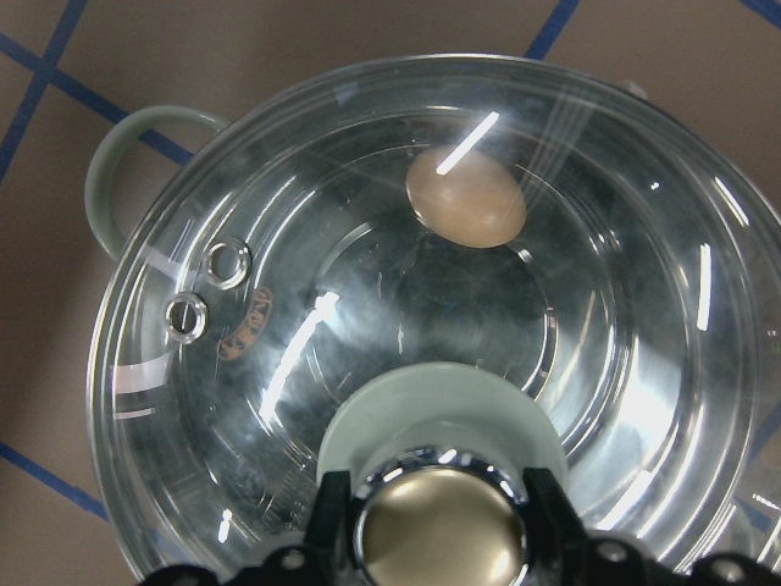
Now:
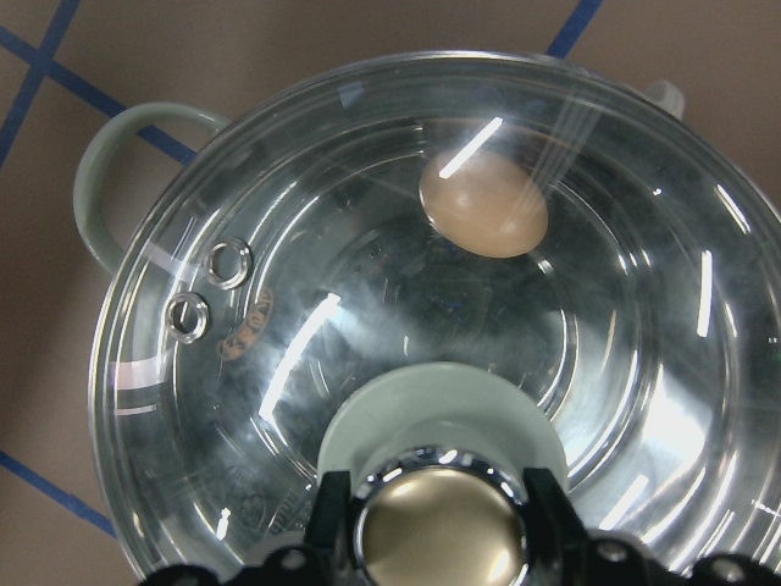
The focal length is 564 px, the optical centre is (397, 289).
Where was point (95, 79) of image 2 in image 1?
[97, 86]
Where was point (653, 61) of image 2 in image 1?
[625, 63]
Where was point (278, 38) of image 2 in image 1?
[271, 45]
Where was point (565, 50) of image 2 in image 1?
[542, 54]
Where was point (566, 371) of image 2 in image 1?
[547, 354]
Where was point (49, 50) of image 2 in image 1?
[52, 59]
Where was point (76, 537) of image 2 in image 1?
[80, 529]
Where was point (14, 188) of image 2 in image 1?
[18, 191]
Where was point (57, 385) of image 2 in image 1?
[62, 380]
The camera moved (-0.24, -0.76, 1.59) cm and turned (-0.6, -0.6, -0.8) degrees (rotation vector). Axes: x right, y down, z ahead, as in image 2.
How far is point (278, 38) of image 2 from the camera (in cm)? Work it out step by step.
Match in image 1: (271, 45)
Lens distortion: small
Without the rotation = (271, 45) rotated by (0.6, 0.6, 0.8) degrees = (280, 37)
Disparity in x = 280 - 278 = 2 px, too small to triangulate
Estimated depth ≈ 30.3 cm
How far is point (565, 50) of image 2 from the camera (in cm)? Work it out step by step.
Match in image 1: (542, 54)
Lens distortion: small
Without the rotation = (542, 54) rotated by (0.6, 0.6, 0.8) degrees = (552, 48)
Disparity in x = 552 - 565 = -13 px
Pixels from centre = 552 - 397 = 155 px
Depth = (focal length × move right - pixels from centre × move ahead) / disparity = (564 × (-0.24) - 155 × 1.59) / (-13) = (-135.36 - 246.45) / (-13) = -381.81 / (-13) = 29.4 cm
